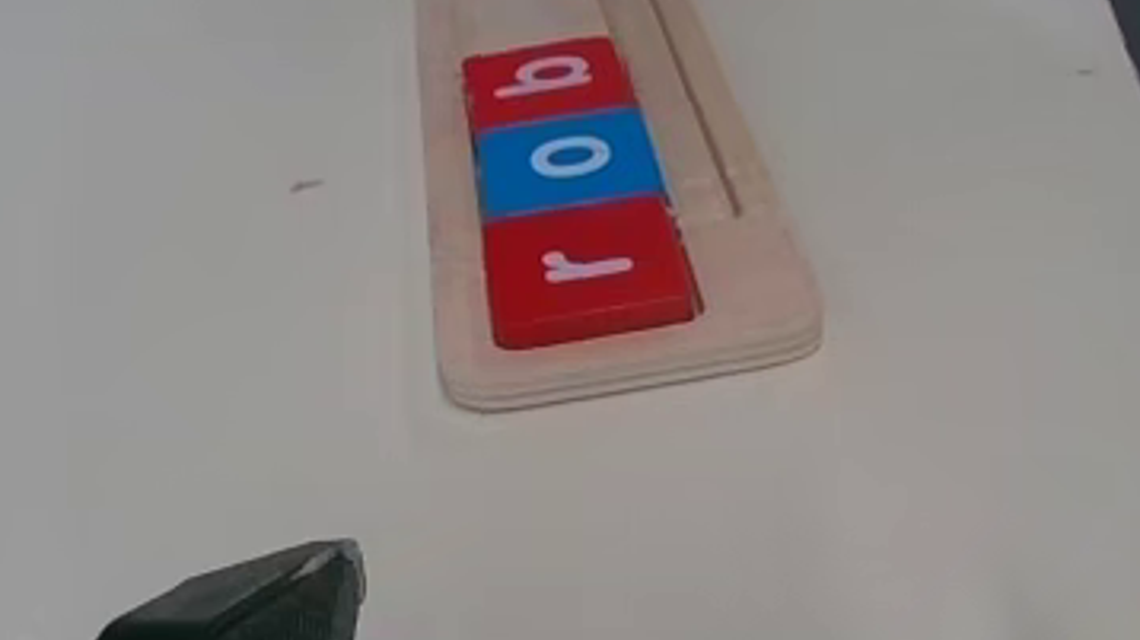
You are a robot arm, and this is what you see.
Query: I'm about to grab the red block at 574,275. How wide is it?
(A) 3 centimeters
(B) 15 centimeters
(C) 7 centimeters
(D) 2 centimeters
Result: A
Query: Depth of the red block at 574,275 from the viewer?
(A) 37 centimeters
(B) 64 centimeters
(C) 111 centimeters
(D) 21 centimeters
Result: D
